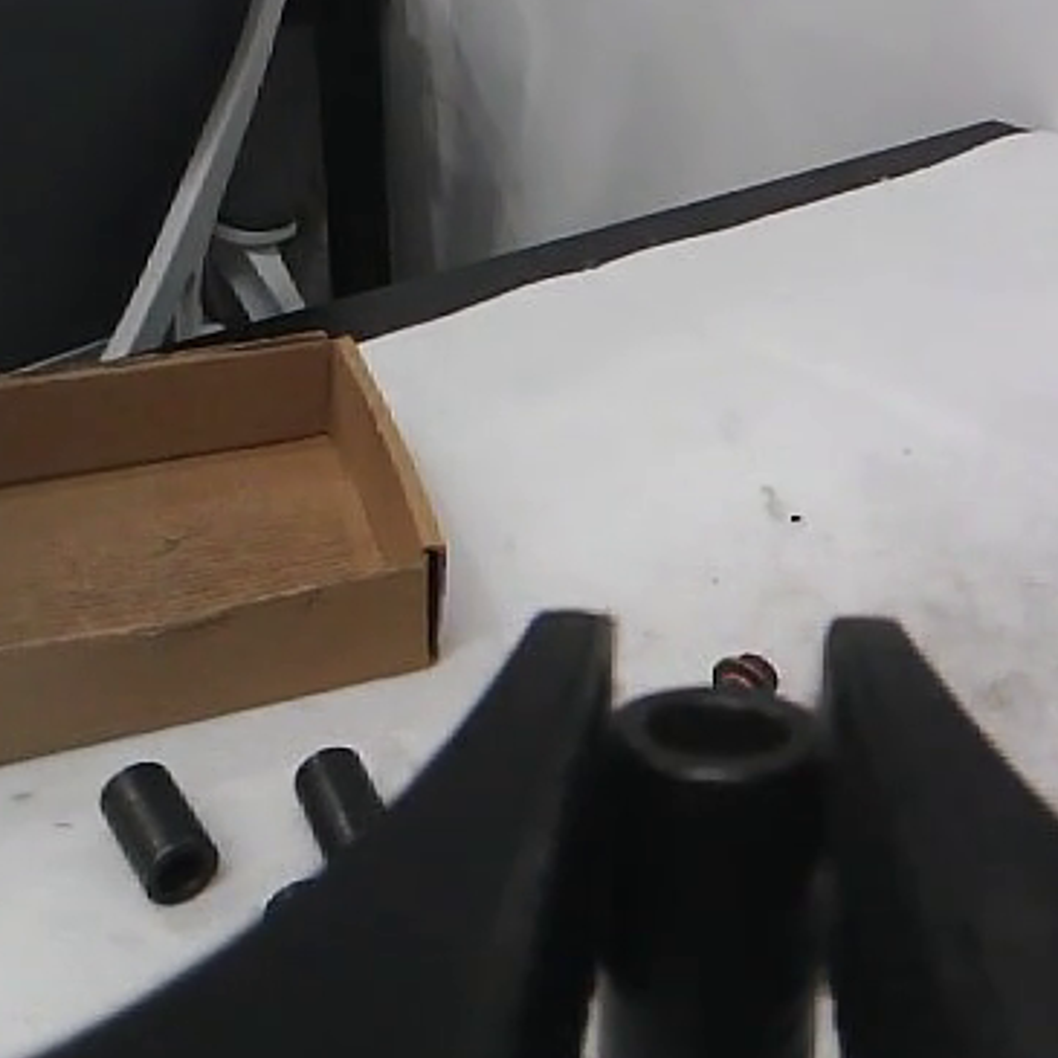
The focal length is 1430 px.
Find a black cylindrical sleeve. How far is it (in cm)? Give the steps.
Position in the image: (714, 868)
Edge pixels: (606, 890), (817, 892)
Size in the image = √((817 - 606)² + (892 - 890)²) = 211 px
True size ≈ 1.5 cm
Depth = focal length · true size / size in the image = 1430 · 1.5 / 211 = 10.2 cm
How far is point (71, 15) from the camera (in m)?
0.742
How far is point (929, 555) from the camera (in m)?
0.491
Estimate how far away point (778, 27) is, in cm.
113.0
